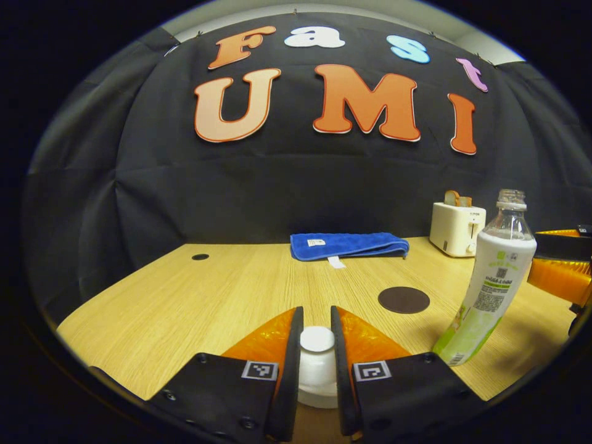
Operator: Estimate the distance from the camera to pixel <337, 245>. Give it in inches.
Robot: 22.4
Operator: 10 inches — is pixel <432, 170> closer than that to the camera?
Robot: No
Operator: From the camera, how far is pixel <191, 227>? Give it in inches.
Robot: 25.1
Operator: Please tell me the depth of pixel <204, 355> as seen from the camera. Give it in inches.
Robot: 2.5
Operator: Range to pixel <266, 145>? Give it in inches.
Robot: 22.1
Operator: What depth does the camera see pixel <411, 340> at? Give it in inches.
Robot: 7.5
